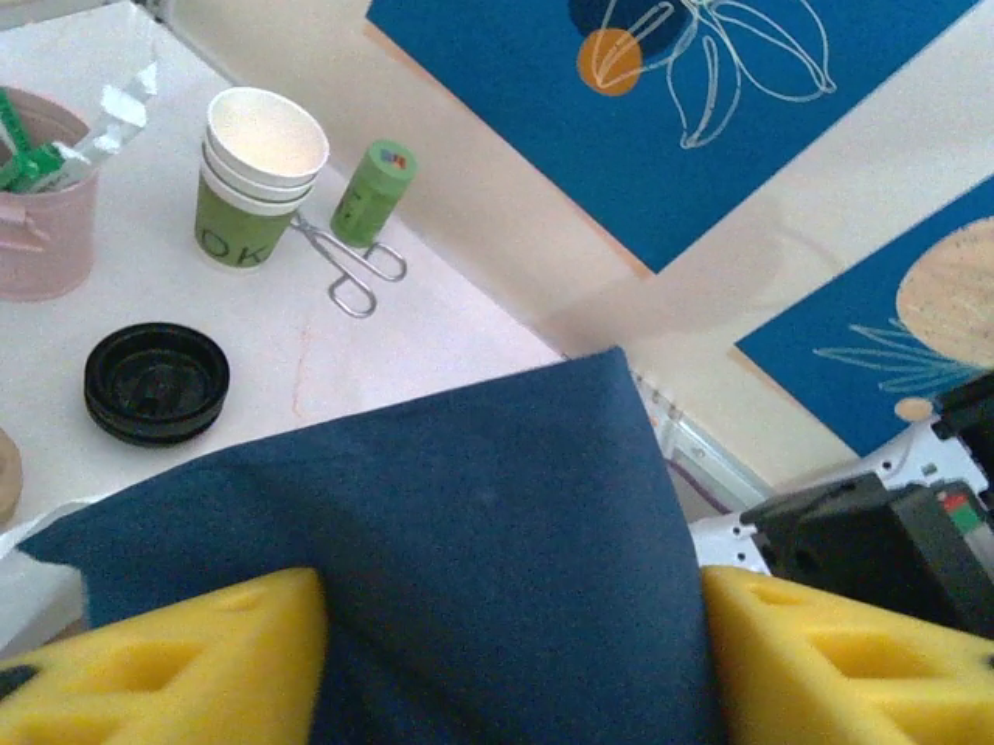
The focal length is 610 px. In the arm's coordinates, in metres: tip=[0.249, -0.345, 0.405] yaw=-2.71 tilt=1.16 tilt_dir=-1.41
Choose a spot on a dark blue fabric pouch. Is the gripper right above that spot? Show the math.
Dark blue fabric pouch: at (468, 530)
Where the gripper would land: below the picture
Offset right in the picture ≈ -0.014 m
Offset up in the picture ≈ 0.004 m
Picture right, in the arm's axes = (cos(yaw), sin(yaw)) = (cos(-2.71), sin(-2.71)) = (-0.908, -0.418)
Picture up, in the arm's axes = (-sin(yaw), cos(yaw)) = (0.418, -0.908)
Move = offset right × picture right + offset up × picture up = -0.014 × (-0.908, -0.418) + 0.004 × (0.418, -0.908) = (0.014, 0.002) m
New position = tip + move = (0.249, -0.345) + (0.014, 0.002) = (0.263, -0.343) m
Distance to move = √(0.014² + 0.002²) = 0.014 m
Lined up (within 0.02 m)? 0.014 < 0.02, so yes
